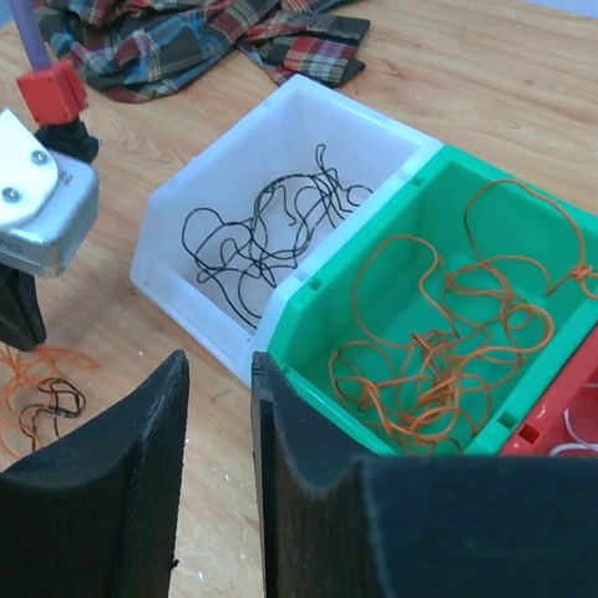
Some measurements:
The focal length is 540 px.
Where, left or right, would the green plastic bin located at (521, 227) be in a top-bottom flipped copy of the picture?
right

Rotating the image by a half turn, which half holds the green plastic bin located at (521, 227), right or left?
left

